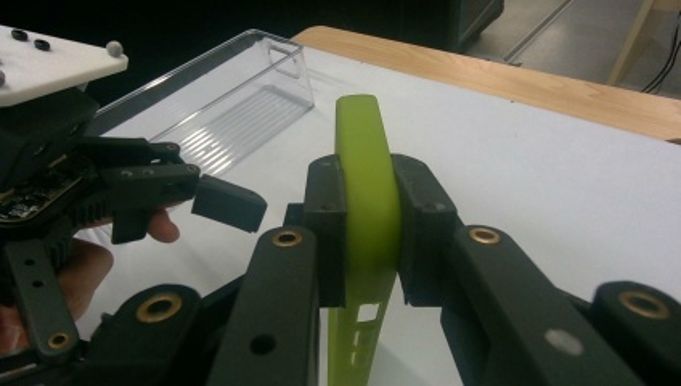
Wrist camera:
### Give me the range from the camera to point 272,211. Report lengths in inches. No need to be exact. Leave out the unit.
12

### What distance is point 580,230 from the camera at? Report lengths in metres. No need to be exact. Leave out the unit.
0.25

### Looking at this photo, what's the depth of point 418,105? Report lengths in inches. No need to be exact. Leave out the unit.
15

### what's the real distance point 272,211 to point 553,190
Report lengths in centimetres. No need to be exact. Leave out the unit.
24

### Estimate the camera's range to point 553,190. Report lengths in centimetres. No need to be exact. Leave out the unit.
28

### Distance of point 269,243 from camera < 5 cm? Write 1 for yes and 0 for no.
0

